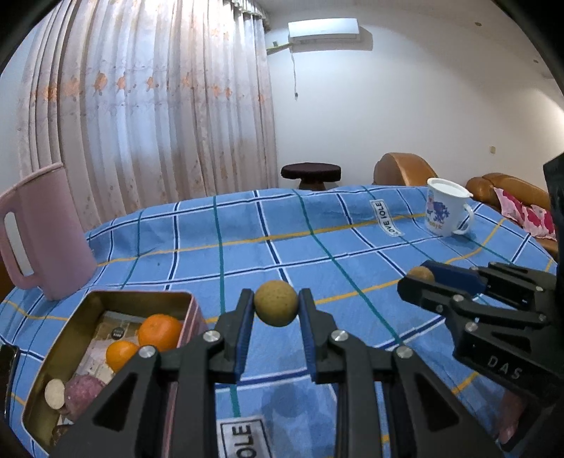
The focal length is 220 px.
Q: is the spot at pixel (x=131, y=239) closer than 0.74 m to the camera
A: yep
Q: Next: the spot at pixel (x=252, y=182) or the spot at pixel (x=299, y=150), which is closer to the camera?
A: the spot at pixel (x=252, y=182)
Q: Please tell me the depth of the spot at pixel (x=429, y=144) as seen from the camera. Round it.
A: approximately 1.9 m
